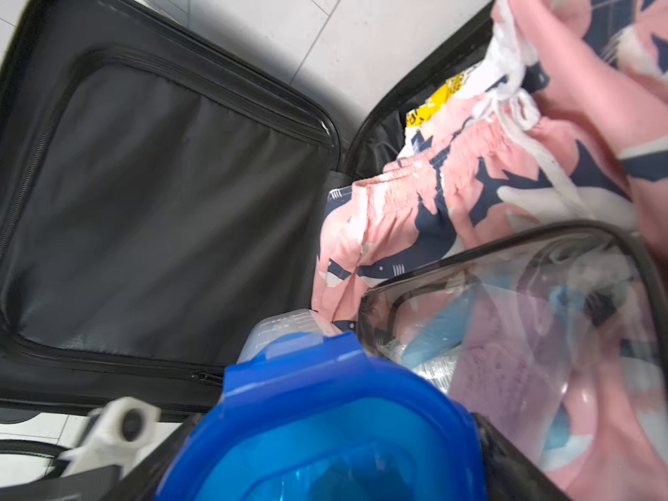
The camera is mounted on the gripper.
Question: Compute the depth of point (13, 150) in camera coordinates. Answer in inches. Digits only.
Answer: 10.0

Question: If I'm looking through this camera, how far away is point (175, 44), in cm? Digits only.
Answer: 30.5

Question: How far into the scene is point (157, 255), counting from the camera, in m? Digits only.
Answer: 0.311

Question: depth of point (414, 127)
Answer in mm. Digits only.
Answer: 271

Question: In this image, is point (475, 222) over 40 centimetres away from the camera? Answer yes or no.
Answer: No.

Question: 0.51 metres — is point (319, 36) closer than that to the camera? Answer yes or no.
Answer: Yes.

